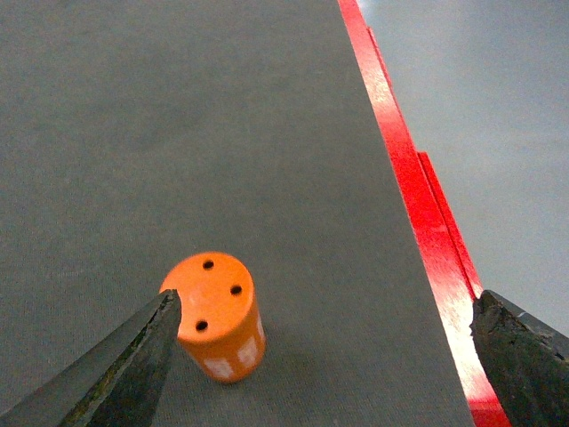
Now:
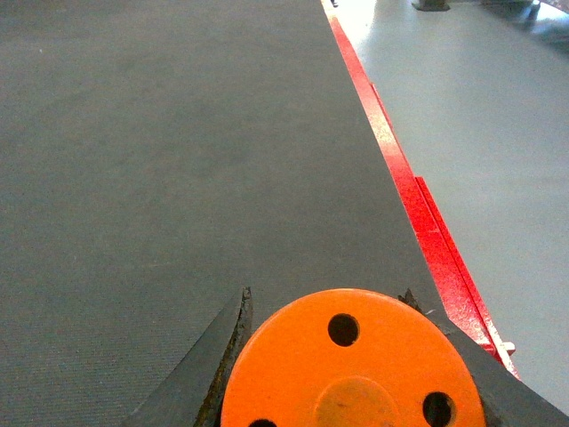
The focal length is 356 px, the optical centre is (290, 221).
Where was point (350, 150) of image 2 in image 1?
[336, 115]
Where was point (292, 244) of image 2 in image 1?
[249, 246]
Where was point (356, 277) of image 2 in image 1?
[332, 296]
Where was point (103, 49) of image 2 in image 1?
out of view
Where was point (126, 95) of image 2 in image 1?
[61, 38]
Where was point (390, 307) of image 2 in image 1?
moved
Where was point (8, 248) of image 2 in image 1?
out of view
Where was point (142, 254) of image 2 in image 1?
[49, 259]
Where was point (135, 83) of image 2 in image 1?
[75, 22]
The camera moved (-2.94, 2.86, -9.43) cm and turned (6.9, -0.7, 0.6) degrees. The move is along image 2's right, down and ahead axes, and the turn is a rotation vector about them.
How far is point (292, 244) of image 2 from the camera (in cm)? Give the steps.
In image 1: (249, 246)
Lens distortion: small
Corrected for the turn = (249, 246) rotated by (-6.9, 0.7, -0.6) degrees = (253, 290)
Parallax in y = 290 − 244 = 46 px
Pixels from centre = 290 − 221 = 69 px
Depth = (focal length × move down − pixels from centre × move ahead) ÷ parallax = (356 × 2.86 − 69 × (-9.43)) ÷ 46 = (1018.16 − (-650.67)) ÷ 46 = 1668.83 ÷ 46 = 36.3 cm
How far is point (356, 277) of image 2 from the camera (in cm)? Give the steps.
In image 1: (332, 296)
Lens distortion: small
Corrected for the turn = (332, 296) rotated by (-6.9, 0.7, -0.6) degrees = (339, 342)
Parallax in y = 342 − 277 = 65 px
Pixels from centre = 342 − 221 = 121 px
Depth = (focal length × move down − pixels from centre × move ahead) ÷ parallax = (356 × 2.86 − 121 × (-9.43)) ÷ 65 = (1018.16 − (-1141.03)) ÷ 65 = 2159.19 ÷ 65 = 33.2 cm
